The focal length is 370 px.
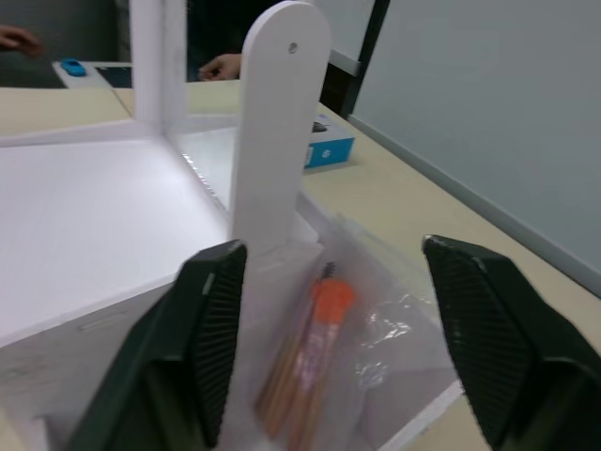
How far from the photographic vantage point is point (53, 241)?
7.35 inches

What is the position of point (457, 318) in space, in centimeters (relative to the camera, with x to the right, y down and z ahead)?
(3.5, 2.2, 8.3)

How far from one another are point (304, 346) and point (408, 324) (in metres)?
0.070

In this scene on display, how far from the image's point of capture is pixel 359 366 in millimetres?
222

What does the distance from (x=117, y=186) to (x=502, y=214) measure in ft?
1.971

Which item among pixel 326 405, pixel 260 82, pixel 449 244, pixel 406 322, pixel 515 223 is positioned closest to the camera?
pixel 449 244

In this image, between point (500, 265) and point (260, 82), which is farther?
point (260, 82)

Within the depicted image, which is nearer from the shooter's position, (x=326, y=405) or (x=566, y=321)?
(x=566, y=321)

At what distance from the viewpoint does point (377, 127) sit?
2.586 ft

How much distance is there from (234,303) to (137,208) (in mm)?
159

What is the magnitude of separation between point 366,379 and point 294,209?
0.362 ft

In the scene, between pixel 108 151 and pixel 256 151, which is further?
pixel 108 151

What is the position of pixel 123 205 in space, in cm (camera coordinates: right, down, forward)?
(-10.6, -1.0, 22.0)

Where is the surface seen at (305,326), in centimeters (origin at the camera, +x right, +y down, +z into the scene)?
(0.3, 6.6, 23.4)

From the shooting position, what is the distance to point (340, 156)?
0.593 meters

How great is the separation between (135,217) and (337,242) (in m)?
0.121

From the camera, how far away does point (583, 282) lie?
54.9cm

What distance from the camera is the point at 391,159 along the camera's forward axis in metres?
0.673

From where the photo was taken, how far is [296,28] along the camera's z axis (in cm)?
12.7

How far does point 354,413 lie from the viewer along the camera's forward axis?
8.79 inches

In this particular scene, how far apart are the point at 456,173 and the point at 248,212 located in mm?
596

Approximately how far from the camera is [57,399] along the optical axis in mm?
178

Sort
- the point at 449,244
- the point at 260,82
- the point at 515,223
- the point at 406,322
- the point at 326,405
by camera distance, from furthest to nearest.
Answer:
the point at 515,223
the point at 326,405
the point at 406,322
the point at 260,82
the point at 449,244
